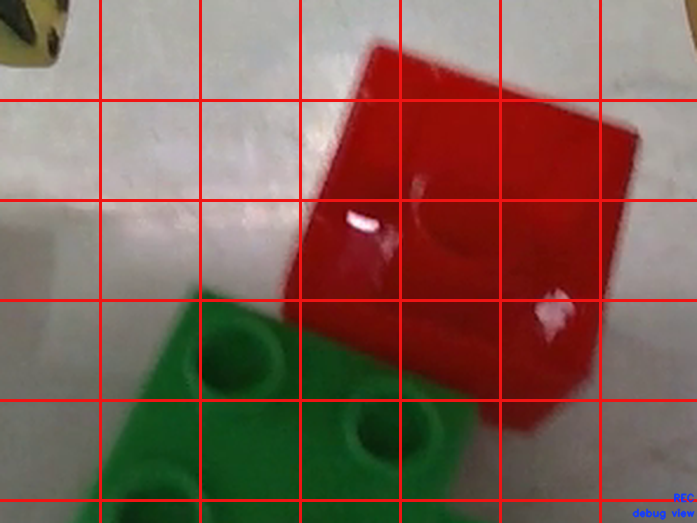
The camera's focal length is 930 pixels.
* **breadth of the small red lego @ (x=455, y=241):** 32 millimeters
